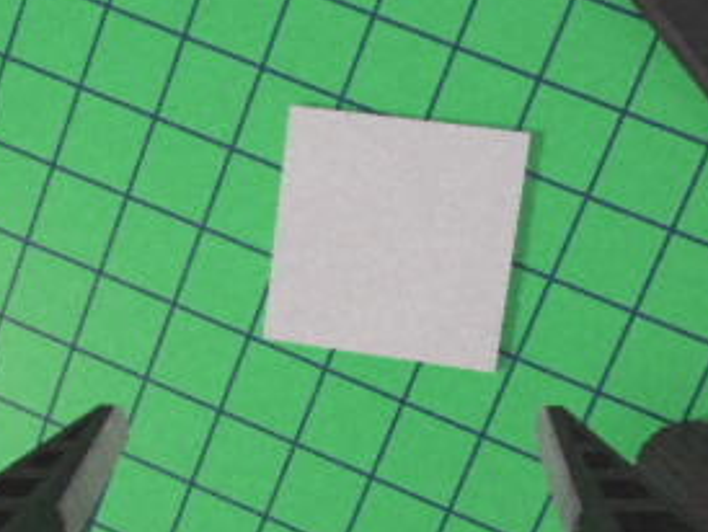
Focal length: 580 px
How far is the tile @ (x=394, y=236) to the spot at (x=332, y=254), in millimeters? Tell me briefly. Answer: Between the tile @ (x=394, y=236) and the spot at (x=332, y=254), the distance is 20 millimeters.
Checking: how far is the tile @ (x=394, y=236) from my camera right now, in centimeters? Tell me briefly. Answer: The distance from the camera to the tile @ (x=394, y=236) is 17.6 centimeters.
